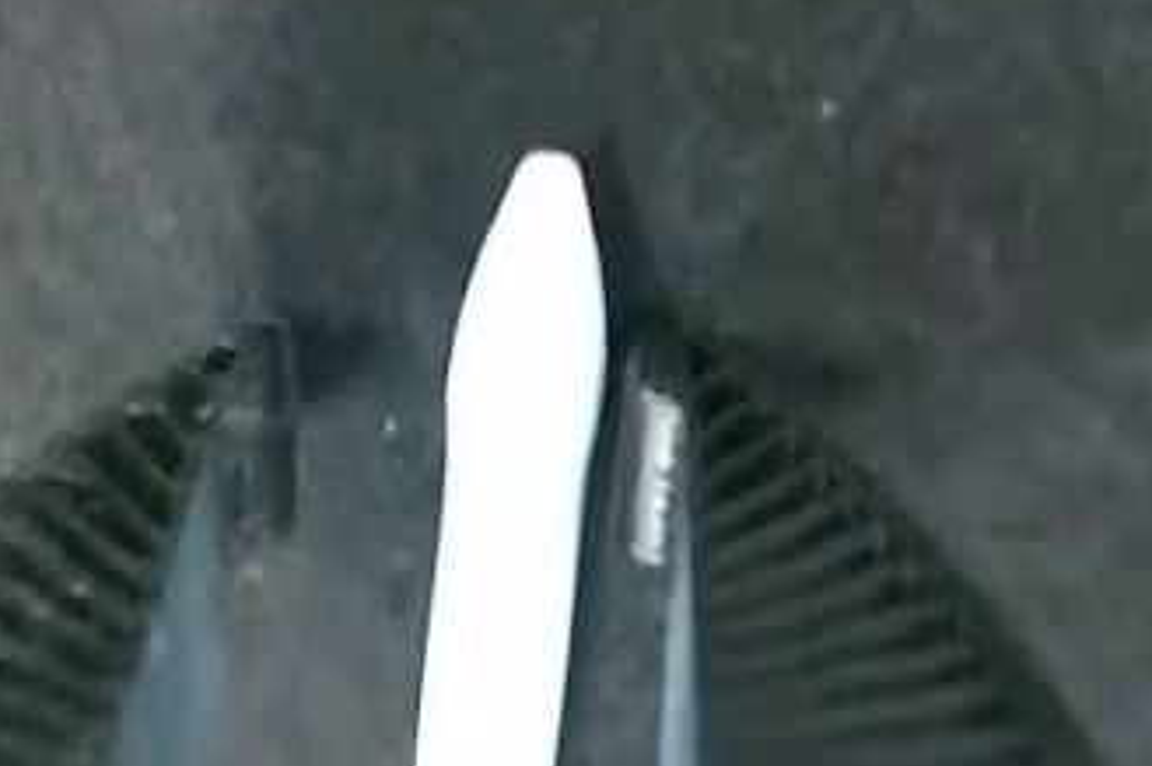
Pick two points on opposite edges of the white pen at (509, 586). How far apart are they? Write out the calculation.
True size ≈ 1.1 cm
Opposite edges: (435, 580), (571, 592)
Size in the image = sqrt((571 - 435)^2 + (592 - 580)^2) = 137 px
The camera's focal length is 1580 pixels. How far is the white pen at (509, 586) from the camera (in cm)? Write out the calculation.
Depth = focal length * true size / size in the image = 1580 * 1.1 / 137 = 12.7 cm
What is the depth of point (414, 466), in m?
0.125
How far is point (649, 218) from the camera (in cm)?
11.4
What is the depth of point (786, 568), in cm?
9.9
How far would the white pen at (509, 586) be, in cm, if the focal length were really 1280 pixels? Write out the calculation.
Depth = focal length * true size / size in the image = 1280 * 1.1 / 137 = 10.3 cm
